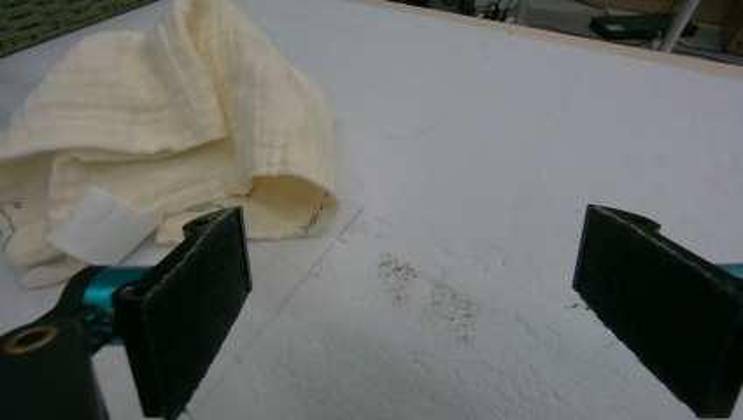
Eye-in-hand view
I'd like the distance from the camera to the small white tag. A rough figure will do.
about 7 inches
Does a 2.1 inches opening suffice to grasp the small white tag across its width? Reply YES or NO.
YES
